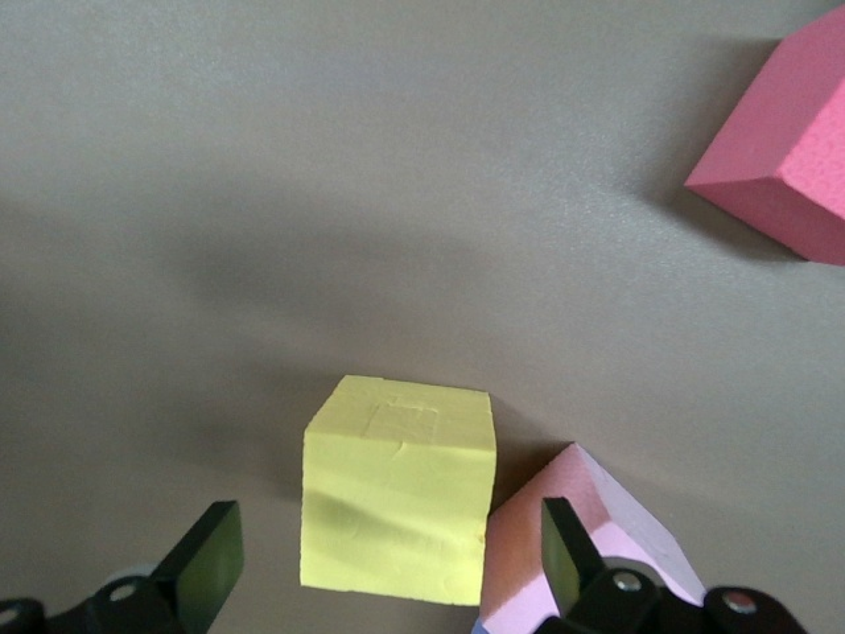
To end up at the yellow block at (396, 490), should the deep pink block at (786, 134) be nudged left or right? left
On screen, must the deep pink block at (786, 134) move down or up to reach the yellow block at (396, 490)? down
